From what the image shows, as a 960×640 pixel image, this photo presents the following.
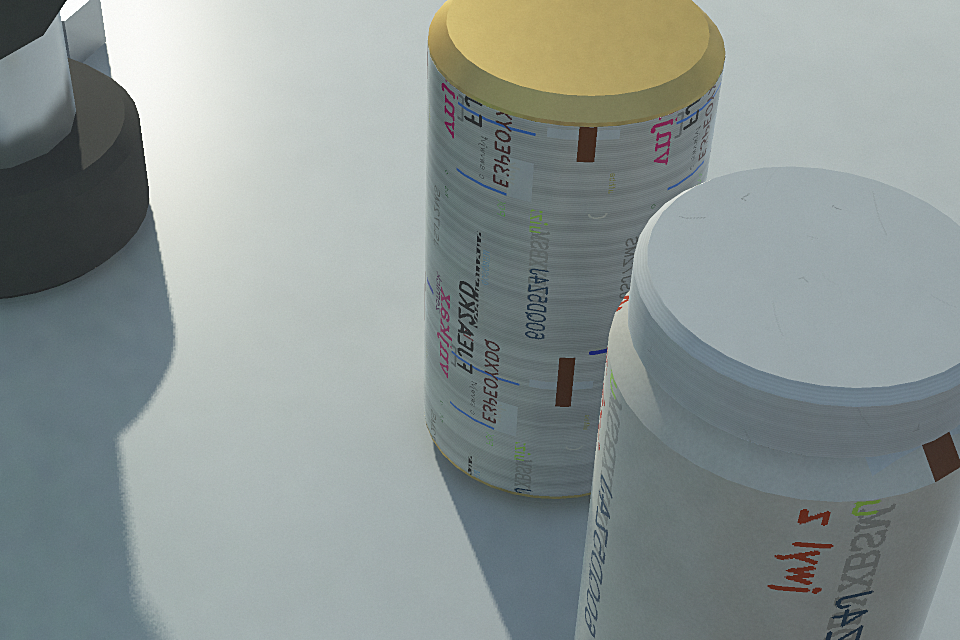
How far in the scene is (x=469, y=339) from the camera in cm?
37.4

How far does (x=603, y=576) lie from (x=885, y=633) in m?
0.05

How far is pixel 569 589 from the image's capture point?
0.38m

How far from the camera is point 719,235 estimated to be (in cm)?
26.2

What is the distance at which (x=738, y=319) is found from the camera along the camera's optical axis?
0.25m

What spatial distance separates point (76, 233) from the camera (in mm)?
450

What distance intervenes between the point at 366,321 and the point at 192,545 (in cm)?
9.4

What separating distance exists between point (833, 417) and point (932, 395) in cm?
1.5

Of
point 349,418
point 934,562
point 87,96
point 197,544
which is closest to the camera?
point 934,562

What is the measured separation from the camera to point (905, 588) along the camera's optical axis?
10.49 inches

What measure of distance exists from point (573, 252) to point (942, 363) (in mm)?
120

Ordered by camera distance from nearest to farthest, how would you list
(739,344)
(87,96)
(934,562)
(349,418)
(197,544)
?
(739,344) → (934,562) → (197,544) → (349,418) → (87,96)

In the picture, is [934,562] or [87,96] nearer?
[934,562]

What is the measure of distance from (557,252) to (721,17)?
27.5 cm

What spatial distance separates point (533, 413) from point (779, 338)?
142 millimetres

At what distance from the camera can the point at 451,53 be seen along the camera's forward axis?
1.106 ft

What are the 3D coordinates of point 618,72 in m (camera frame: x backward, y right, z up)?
(-0.331, 0.029, 0.052)

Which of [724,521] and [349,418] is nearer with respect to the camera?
[724,521]

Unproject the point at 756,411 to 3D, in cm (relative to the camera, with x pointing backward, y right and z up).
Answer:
(-24.0, 4.2, -1.4)

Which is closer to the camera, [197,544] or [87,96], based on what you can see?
[197,544]

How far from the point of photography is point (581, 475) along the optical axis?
0.39 metres

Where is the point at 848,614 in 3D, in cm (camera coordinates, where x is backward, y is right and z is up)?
(-26.4, 6.2, -5.0)

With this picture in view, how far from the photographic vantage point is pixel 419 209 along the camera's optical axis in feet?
1.62
